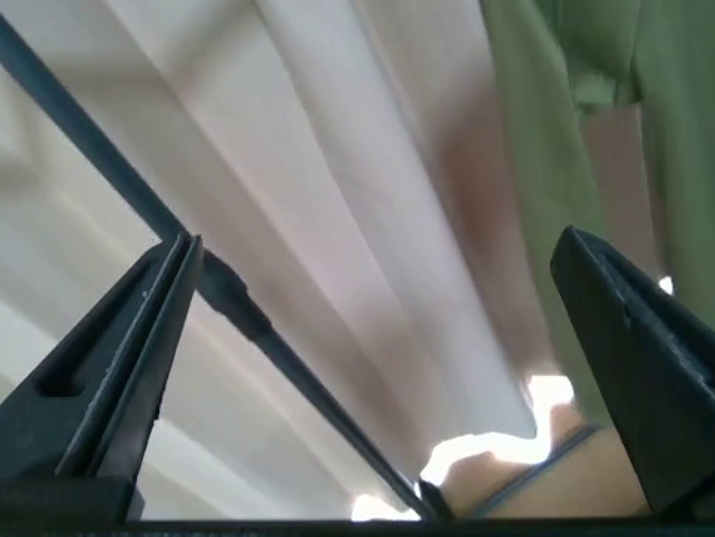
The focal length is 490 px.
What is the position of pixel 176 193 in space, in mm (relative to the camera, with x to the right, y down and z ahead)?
(-182, -76, 475)

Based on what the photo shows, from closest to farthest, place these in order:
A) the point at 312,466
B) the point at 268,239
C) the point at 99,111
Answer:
the point at 99,111, the point at 268,239, the point at 312,466

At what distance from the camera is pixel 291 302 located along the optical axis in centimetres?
62.7

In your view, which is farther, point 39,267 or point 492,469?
point 492,469

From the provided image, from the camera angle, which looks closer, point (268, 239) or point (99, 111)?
point (99, 111)

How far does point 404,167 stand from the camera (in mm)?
520

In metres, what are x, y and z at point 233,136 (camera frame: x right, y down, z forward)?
(-0.133, -0.141, 0.506)

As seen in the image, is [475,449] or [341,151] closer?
[341,151]

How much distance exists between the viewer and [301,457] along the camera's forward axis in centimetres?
77.9

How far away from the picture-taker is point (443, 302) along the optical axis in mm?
661

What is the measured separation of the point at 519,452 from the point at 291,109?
795 millimetres

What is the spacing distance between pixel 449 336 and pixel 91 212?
0.50 meters

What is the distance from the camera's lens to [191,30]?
17.28 inches

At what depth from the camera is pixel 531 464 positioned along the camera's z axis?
3.049 feet

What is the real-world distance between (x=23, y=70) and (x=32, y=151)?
20.3 cm

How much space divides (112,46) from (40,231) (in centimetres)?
18.4

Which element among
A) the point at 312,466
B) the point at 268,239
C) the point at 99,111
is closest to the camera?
the point at 99,111

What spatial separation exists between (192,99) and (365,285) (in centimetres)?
32.4

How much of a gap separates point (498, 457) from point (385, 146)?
72.5cm

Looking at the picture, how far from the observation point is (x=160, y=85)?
45.3 cm

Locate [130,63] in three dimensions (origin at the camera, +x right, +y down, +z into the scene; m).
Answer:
(-0.208, -0.188, 0.428)

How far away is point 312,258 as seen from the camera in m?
0.62

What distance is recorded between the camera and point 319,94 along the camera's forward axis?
468 mm
